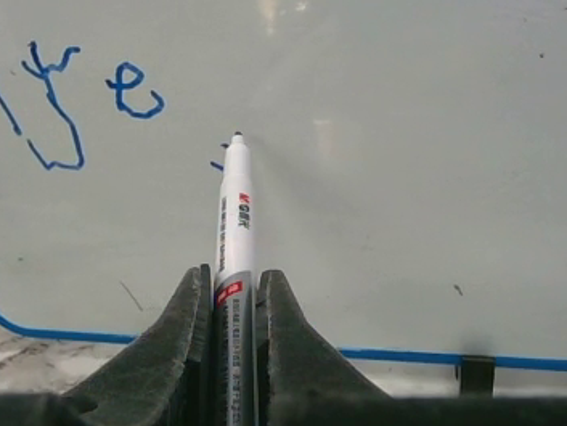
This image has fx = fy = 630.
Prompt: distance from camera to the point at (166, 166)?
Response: About 0.230 metres.

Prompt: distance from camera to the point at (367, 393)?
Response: About 0.081 metres.

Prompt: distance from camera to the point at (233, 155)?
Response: About 0.191 metres.

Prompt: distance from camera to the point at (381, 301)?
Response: About 0.250 metres.

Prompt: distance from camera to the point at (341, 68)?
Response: About 0.191 metres.

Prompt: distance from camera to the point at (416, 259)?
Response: About 0.232 metres.

